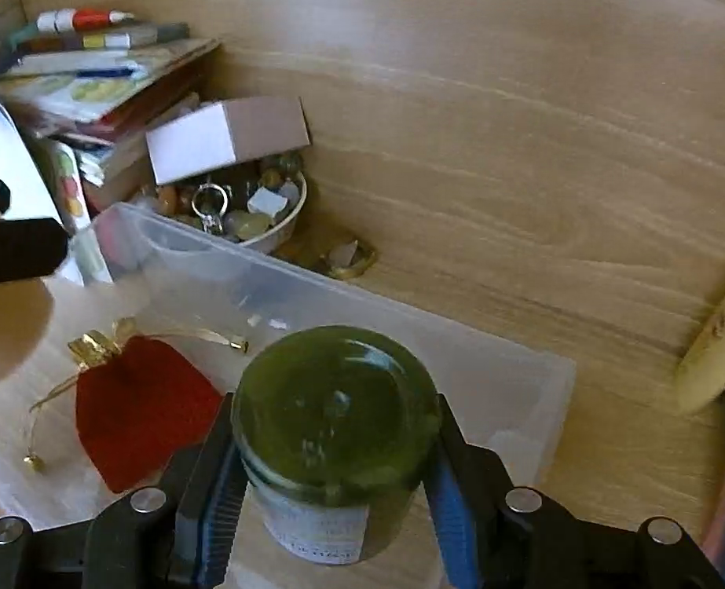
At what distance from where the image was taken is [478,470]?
88mm

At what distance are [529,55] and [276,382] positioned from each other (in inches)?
7.89

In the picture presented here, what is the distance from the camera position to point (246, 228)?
267 millimetres

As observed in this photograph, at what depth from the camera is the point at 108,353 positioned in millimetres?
236

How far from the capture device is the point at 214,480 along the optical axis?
81 mm

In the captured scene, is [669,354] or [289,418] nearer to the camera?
[289,418]

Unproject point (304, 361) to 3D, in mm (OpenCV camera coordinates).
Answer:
(-13, 15, 108)

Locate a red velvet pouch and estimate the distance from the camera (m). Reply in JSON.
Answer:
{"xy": [142, 404], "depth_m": 0.231}

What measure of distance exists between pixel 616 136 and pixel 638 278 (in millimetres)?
91

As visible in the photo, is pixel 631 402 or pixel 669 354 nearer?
pixel 631 402

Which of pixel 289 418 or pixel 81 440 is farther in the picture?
pixel 81 440

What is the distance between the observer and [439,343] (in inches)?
7.83

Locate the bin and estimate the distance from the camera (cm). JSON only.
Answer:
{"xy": [526, 389], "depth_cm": 19.2}

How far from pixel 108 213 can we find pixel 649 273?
31.9 centimetres

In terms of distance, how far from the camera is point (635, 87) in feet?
0.64

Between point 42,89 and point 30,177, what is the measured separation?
5.7cm

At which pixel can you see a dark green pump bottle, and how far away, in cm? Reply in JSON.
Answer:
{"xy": [335, 435], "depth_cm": 9.6}

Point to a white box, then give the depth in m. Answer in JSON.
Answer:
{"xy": [220, 136], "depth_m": 0.237}

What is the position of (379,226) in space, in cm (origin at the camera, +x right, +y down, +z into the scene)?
(1.2, -4.5, 32.3)

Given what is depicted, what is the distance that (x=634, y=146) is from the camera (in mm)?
214

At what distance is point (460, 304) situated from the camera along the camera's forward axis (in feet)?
1.01
